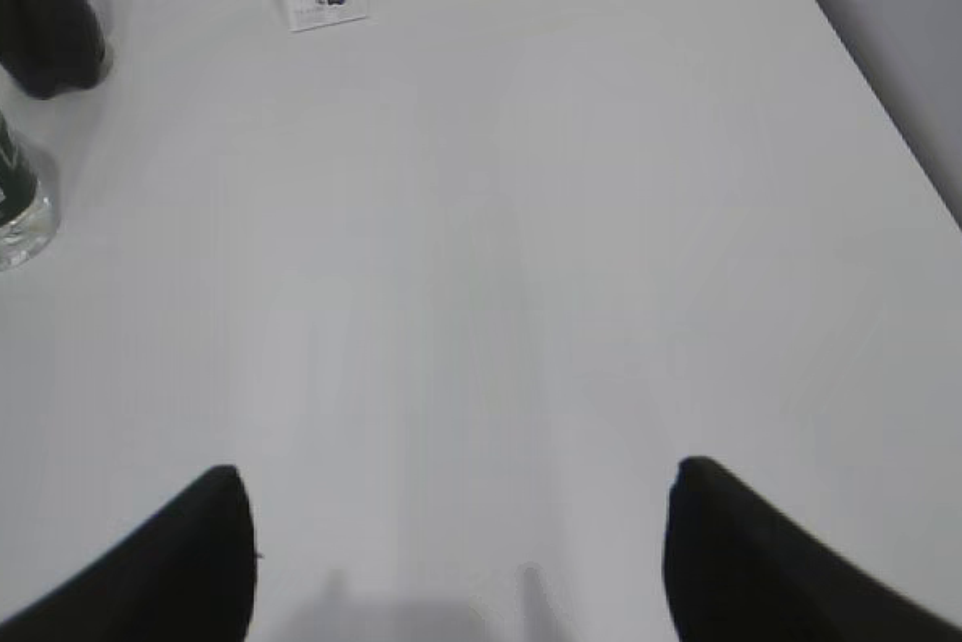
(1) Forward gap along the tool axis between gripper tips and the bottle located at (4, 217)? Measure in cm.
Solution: 24.5
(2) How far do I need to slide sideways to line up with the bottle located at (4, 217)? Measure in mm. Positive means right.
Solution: -194
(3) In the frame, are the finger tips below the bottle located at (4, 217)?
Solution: yes
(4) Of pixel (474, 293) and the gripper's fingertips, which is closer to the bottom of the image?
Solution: the gripper's fingertips
